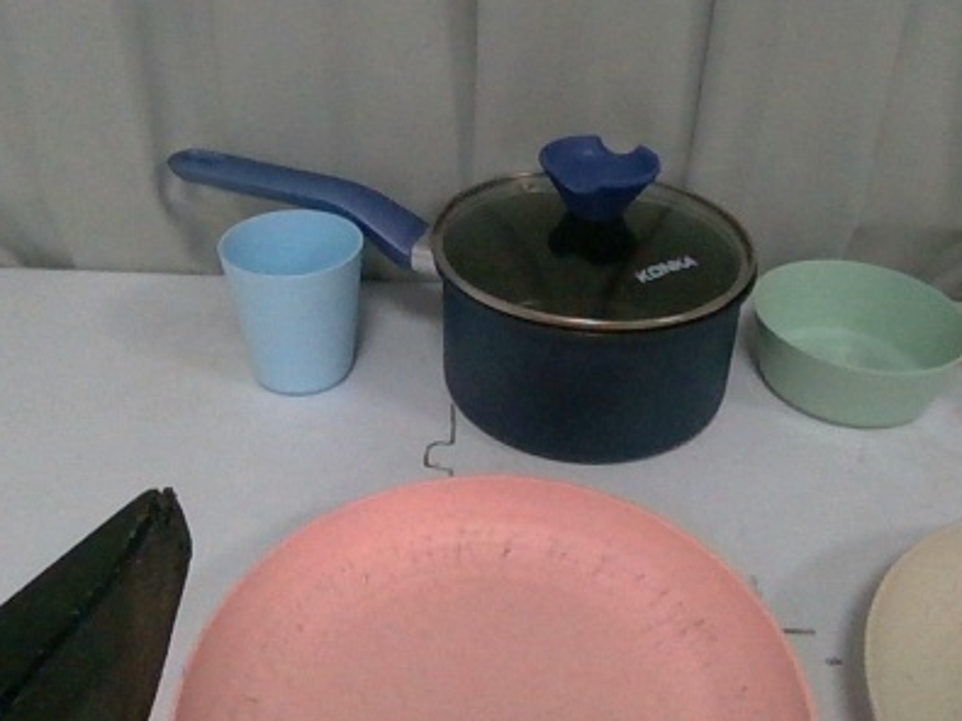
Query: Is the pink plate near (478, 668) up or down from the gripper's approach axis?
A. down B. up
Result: A.
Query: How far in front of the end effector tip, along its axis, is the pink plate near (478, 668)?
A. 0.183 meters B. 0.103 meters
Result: A.
